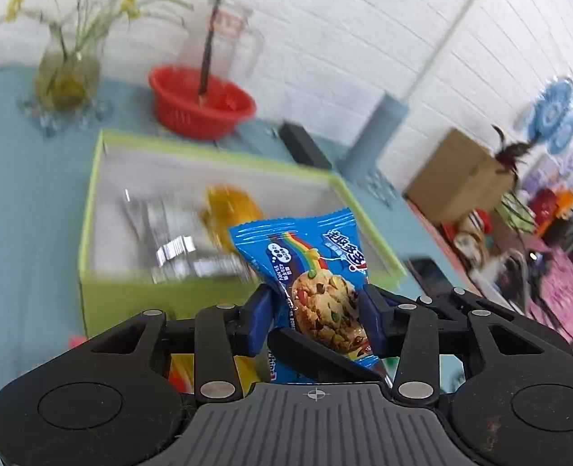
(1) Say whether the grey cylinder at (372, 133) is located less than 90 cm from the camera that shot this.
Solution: yes
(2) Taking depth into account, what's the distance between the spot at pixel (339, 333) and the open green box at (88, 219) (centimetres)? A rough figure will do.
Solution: roughly 18 cm
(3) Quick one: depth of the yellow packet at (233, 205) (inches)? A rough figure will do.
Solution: roughly 13 in
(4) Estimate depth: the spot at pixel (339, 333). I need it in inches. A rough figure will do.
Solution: roughly 5 in
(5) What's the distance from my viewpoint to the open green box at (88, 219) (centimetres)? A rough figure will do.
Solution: roughly 20 cm
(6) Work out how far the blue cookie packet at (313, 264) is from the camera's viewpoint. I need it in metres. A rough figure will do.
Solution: roughly 0.15 m
